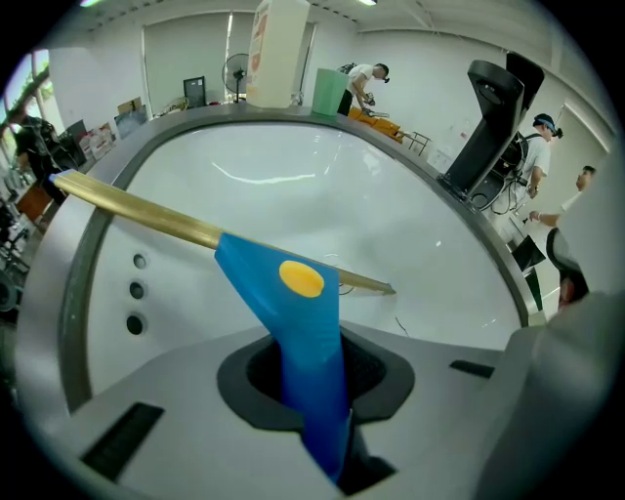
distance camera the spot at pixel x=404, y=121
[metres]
2.052m
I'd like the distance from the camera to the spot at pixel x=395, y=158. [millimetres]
185mm
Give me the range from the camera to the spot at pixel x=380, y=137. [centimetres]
23.5cm
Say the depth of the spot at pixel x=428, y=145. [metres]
1.864m
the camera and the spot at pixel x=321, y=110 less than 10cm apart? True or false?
false
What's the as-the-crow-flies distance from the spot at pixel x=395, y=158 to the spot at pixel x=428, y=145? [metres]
3.007m
